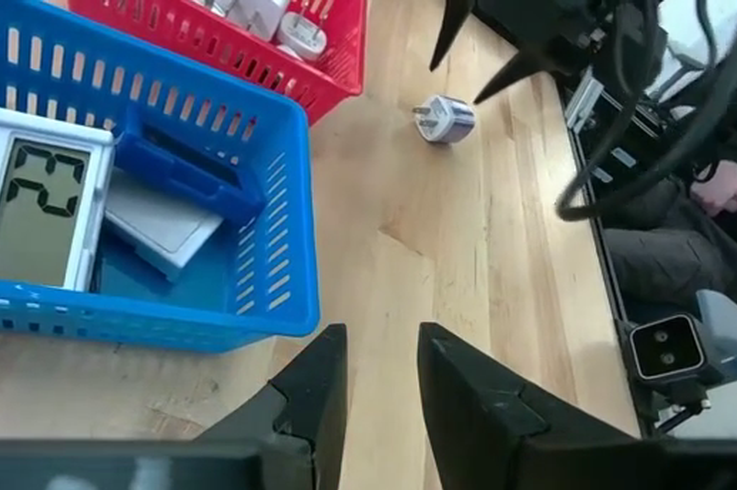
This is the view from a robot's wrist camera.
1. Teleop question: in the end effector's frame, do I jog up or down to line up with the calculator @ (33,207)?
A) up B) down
A
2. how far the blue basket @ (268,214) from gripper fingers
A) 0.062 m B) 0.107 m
B
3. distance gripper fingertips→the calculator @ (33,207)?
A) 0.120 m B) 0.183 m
A
